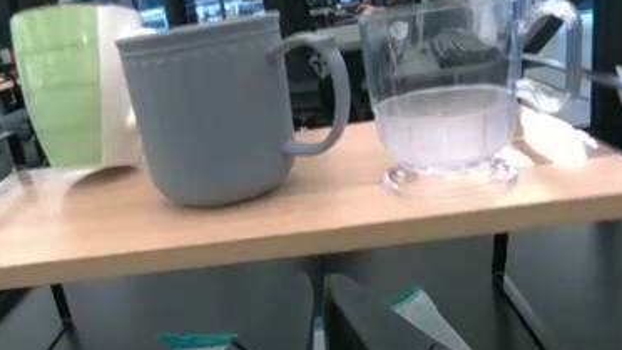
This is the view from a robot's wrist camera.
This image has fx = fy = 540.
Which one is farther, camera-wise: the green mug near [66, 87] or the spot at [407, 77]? green mug near [66, 87]
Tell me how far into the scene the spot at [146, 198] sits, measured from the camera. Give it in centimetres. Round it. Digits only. 31
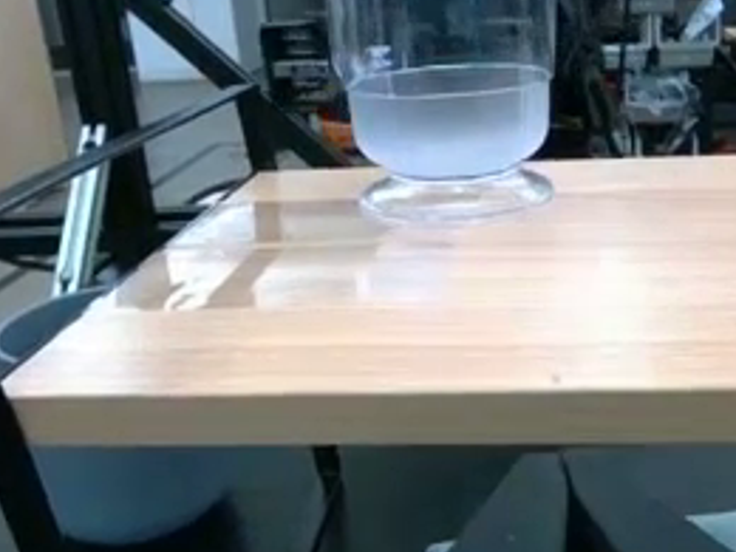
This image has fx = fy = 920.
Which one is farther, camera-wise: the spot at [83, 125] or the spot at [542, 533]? spot at [83, 125]
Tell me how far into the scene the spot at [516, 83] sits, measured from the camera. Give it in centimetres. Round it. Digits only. 29
